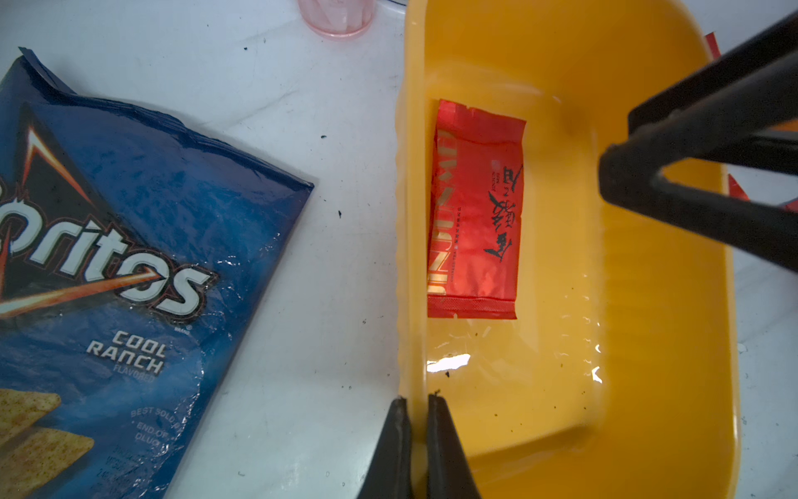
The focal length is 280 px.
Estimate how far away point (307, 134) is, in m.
0.182
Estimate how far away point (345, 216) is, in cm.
17.8
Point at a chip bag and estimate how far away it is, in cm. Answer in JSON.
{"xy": [148, 221], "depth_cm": 15.1}
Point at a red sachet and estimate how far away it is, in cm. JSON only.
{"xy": [478, 156], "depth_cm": 16.3}
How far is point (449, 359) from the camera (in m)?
0.164
